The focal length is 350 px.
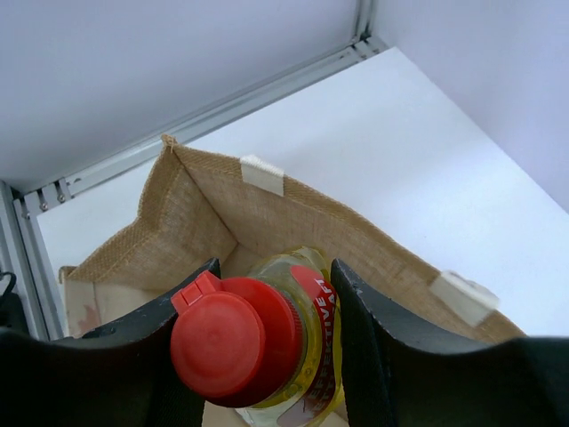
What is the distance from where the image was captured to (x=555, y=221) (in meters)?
0.511

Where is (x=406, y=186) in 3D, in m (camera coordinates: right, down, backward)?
(0.192, -0.047, -0.545)

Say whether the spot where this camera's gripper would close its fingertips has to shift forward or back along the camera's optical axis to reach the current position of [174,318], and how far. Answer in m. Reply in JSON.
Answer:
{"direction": "back", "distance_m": 0.062}

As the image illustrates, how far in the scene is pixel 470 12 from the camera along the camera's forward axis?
49.6 cm

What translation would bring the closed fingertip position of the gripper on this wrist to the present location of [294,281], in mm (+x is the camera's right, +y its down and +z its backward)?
(7, 0, 42)

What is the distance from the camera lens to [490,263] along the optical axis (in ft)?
1.604

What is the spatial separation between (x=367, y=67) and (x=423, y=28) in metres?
0.111

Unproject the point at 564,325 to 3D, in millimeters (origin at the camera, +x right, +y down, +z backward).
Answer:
(367, 143, -452)

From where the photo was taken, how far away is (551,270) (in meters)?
0.482

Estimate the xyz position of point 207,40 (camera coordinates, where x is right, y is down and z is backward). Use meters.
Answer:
(-0.126, -0.289, -0.569)

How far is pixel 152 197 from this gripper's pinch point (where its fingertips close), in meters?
0.163

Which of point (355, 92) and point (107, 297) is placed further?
point (355, 92)

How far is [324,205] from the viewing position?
0.265 meters

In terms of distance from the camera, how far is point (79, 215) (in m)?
0.540

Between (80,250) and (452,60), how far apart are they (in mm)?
659

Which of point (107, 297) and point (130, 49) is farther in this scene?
point (130, 49)

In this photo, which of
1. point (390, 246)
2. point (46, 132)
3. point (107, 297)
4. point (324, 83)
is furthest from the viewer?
point (324, 83)

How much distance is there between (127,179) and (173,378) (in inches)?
21.45

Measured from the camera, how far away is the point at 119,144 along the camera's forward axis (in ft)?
2.086

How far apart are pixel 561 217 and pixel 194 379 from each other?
618mm

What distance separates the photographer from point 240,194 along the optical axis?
1.049 feet

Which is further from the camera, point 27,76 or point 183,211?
point 27,76

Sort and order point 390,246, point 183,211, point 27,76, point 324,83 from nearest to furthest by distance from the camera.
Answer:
point 390,246 → point 183,211 → point 27,76 → point 324,83

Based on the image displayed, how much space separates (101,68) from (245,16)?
24.2 centimetres

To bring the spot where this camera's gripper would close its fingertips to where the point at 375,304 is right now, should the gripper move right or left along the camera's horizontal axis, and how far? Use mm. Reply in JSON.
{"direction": "right", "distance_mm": 29}

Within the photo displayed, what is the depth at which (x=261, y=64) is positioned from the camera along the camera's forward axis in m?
0.667

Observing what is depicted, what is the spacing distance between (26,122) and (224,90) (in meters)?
0.329
